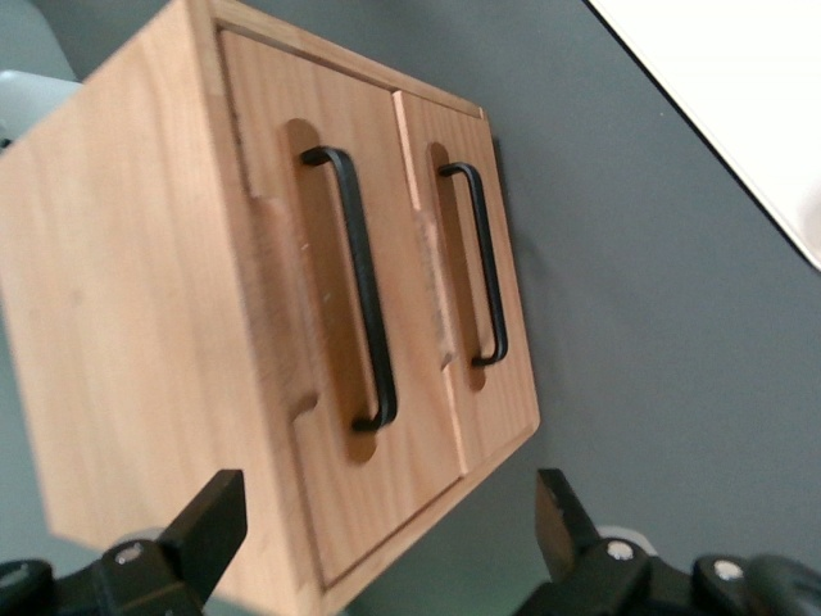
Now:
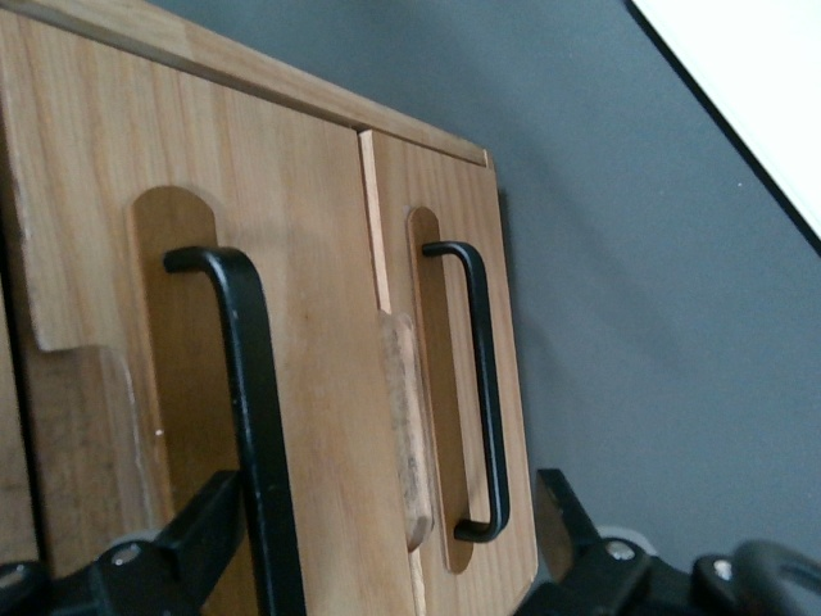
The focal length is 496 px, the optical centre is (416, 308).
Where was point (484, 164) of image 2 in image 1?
[480, 117]
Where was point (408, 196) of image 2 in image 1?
[427, 135]
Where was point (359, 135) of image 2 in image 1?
[392, 94]
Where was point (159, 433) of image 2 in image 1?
[304, 247]
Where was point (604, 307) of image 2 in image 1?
[576, 217]
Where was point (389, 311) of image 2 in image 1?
[419, 210]
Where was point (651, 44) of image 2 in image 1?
[595, 18]
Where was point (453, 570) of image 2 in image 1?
[472, 389]
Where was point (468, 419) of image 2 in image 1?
[477, 290]
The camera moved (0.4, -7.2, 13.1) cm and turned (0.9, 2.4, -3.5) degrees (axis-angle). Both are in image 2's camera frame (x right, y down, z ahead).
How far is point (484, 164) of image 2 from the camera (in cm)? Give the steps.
Same point in image 1: (480, 117)
Lens distortion: small
With the camera's turn undone = (480, 117) rotated by (-0.9, -2.4, 3.5) degrees = (470, 130)
Shift in y = 130 − 164 = -34 px
Pixels from centre = 130 − 308 = -178 px
Depth = (focal length × move down − pixels from centre × move ahead) / shift = (496 × (-7.2) − (-178) × 13.1) / (-34) = (-3571.2 − (-2331.8)) / (-34) = -1239.4 / (-34) = 36.5 cm
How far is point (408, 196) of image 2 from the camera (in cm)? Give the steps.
Same point in image 1: (427, 135)
Lens distortion: small
With the camera's turn undone = (427, 135) rotated by (-0.9, -2.4, 3.5) degrees = (416, 144)
Shift in y = 144 − 196 = -52 px
Pixels from centre = 144 − 308 = -164 px
Depth = (focal length × move down − pixels from centre × move ahead) / shift = (496 × (-7.2) − (-164) × 13.1) / (-52) = (-3571.2 − (-2148.4)) / (-52) = -1422.8 / (-52) = 27.4 cm
